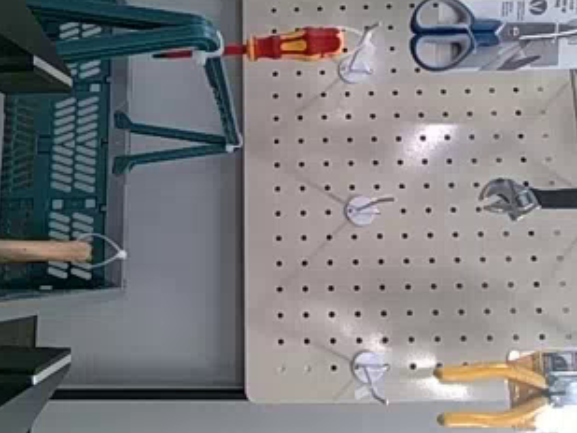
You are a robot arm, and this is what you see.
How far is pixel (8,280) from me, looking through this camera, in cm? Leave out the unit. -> 36.1
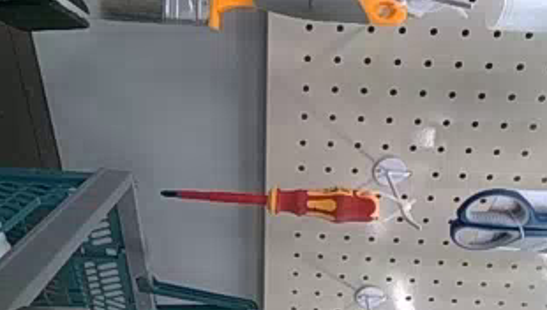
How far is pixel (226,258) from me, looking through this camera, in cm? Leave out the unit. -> 51.1
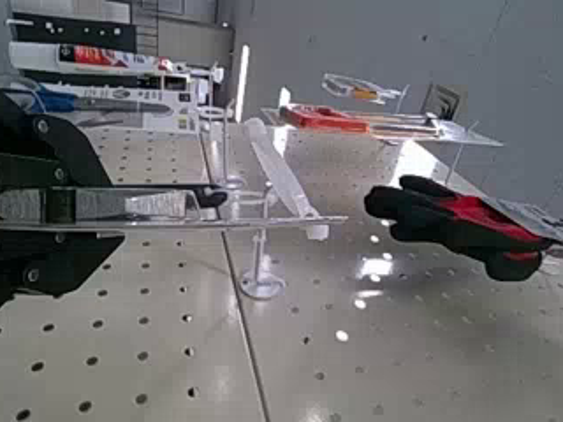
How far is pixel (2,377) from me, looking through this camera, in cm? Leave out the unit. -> 21.0
